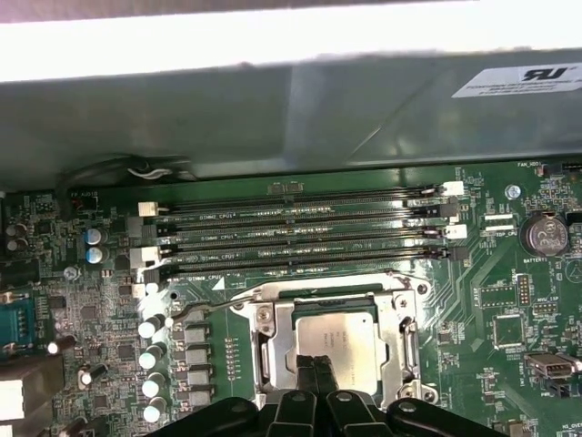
How far does the dull-metal frame cpu cover at (x=274, y=350) lie from the point of view of this shot?
a. 98.4 cm
b. 17.5 cm
c. 55.3 cm
d. 31.1 cm
Answer: b.
what depth is the spot at (x=55, y=373) at
a. 9.6 cm
b. 17.2 cm
Answer: b.
How far from the camera would you say the spot at (x=326, y=273) is?
a. 73.2 cm
b. 147.1 cm
c. 18.2 cm
d. 36.5 cm
Answer: c.
How distant is the dull-metal frame cpu cover at (x=274, y=350) from the spot at (x=254, y=167)?
a. 5.3 cm
b. 8.9 cm
Answer: b.
What depth does the camera see the spot at (x=179, y=289) at?
a. 18.0 cm
b. 9.0 cm
Answer: a.
